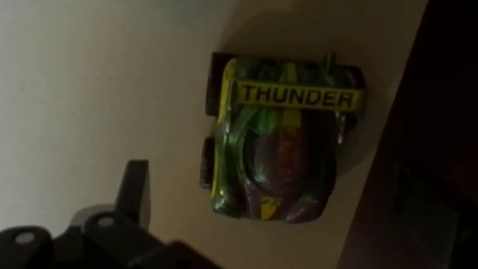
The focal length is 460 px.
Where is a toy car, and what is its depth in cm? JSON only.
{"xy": [282, 103], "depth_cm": 18.0}
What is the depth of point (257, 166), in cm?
18.4
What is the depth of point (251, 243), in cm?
25.1
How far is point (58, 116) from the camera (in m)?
0.227
